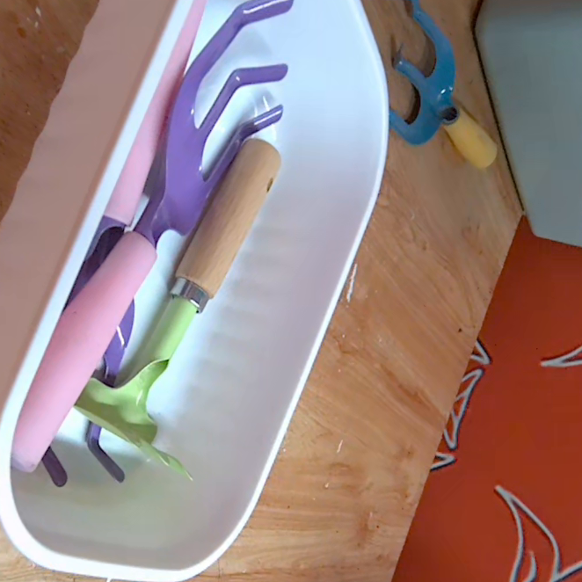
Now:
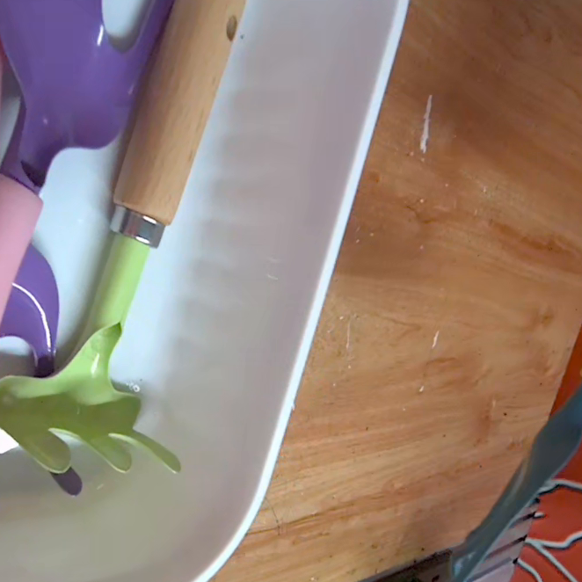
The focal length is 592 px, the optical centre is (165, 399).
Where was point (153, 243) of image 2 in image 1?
[199, 308]
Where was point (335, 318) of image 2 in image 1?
hidden
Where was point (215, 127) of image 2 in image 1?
[238, 245]
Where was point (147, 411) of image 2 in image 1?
[160, 437]
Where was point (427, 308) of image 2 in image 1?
[337, 420]
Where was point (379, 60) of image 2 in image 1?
[359, 225]
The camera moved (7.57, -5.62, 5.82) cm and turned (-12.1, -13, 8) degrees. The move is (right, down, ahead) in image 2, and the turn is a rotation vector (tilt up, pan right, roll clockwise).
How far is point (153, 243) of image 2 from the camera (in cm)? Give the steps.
In image 1: (199, 308)
Lens distortion: small, but non-square pixels can throw off triangulation
Estimated depth ≈ 21.0 cm
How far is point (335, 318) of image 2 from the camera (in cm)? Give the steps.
In image 1: hidden, so can't triangulate
Estimated depth ≈ 33.0 cm
